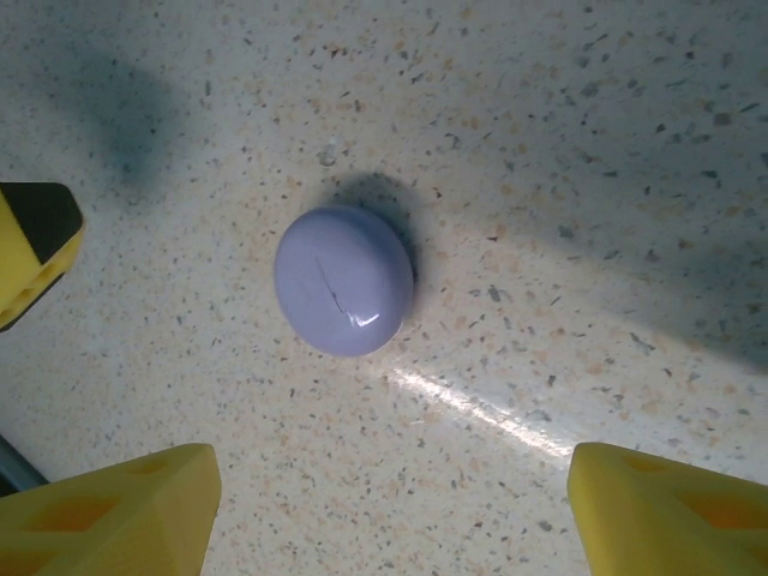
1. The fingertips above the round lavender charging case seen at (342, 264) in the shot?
no
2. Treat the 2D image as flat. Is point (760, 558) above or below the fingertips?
below
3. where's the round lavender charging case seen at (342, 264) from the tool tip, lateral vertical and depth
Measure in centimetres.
left by 1.5 cm, up by 1.7 cm and forward by 6.3 cm
